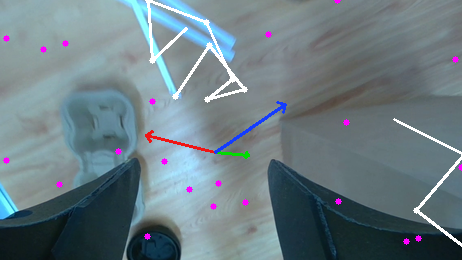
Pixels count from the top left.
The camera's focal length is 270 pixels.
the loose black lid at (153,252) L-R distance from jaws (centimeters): 8.9 left
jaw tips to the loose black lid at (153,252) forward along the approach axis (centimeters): 5.2
